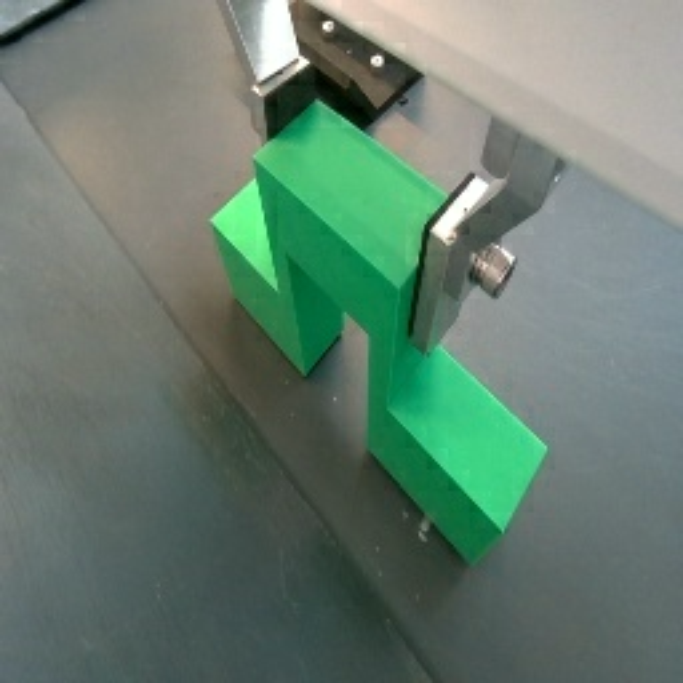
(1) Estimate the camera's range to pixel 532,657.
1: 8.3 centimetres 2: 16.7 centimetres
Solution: 2
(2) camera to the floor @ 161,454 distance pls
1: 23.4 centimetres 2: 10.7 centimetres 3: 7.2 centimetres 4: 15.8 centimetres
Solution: 4
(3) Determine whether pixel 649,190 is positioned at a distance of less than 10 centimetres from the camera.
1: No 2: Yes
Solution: 2
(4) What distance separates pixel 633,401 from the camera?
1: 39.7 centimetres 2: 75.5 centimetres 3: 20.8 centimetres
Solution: 3
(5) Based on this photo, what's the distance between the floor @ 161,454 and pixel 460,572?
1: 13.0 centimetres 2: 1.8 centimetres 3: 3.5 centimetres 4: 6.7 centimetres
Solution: 1
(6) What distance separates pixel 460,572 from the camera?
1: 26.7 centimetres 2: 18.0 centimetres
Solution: 2
